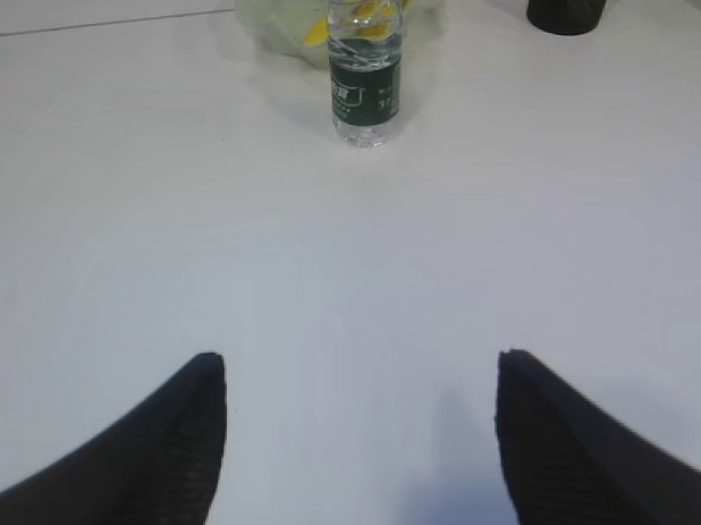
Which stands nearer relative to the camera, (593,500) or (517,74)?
(593,500)

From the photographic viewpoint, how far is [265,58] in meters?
0.583

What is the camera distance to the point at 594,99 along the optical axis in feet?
1.751

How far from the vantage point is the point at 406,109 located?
53.0 centimetres

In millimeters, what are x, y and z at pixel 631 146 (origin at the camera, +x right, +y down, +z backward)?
(248, -102, -493)

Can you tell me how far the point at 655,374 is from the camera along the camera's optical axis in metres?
0.366

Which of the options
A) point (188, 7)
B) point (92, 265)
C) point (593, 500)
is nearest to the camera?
point (593, 500)

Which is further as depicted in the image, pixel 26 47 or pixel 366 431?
pixel 26 47

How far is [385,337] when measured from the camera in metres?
0.385

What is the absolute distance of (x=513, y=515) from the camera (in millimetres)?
319

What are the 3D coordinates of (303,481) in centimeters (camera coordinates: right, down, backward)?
(-2.7, 12.7, -33.1)

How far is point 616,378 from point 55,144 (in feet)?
1.633

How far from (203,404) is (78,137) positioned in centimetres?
48.7

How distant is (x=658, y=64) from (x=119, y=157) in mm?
534

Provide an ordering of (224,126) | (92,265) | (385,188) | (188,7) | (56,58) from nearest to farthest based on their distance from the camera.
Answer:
(92,265)
(385,188)
(224,126)
(56,58)
(188,7)

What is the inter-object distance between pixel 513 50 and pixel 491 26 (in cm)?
4.8

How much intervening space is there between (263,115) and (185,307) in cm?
21.7

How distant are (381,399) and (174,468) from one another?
0.277 metres

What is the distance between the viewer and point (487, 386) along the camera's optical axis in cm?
36.3

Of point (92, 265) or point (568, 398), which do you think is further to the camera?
point (92, 265)

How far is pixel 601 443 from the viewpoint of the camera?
83 millimetres

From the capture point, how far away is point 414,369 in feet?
1.215

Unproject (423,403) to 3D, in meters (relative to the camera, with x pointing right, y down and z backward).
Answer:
(0.046, 0.089, -0.357)
